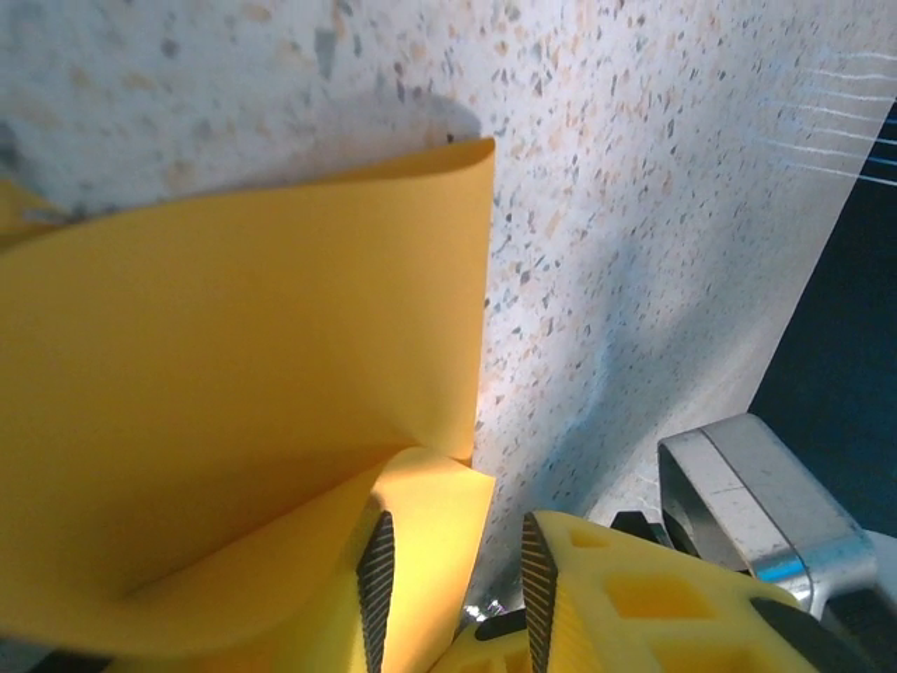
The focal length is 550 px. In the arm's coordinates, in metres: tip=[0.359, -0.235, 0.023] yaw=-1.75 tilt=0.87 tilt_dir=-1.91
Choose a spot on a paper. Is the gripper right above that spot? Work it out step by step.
Paper: pixel (237, 349)
Spot straight below the gripper: (410, 502)
Error right in the image ≈ -0.023 m
Error up in the image ≈ 0.046 m
Image right, in the arm's axes = (cos(yaw), sin(yaw)) = (cos(-1.75), sin(-1.75)) = (-0.178, -0.984)
Image up, in the arm's axes = (-sin(yaw), cos(yaw)) = (0.984, -0.178)
Move = error right × image right + error up × image up = -0.023 × (-0.178, -0.984) + 0.046 × (0.984, -0.178) = (0.049, 0.014) m
Target = tip + move = (0.359, -0.235) + (0.049, 0.014) = (0.408, -0.221) m
Length of the move = √(0.049² + 0.014²) = 0.051 m
Lined up (within 0.02 m)? 0.051 ≥ 0.02, so no
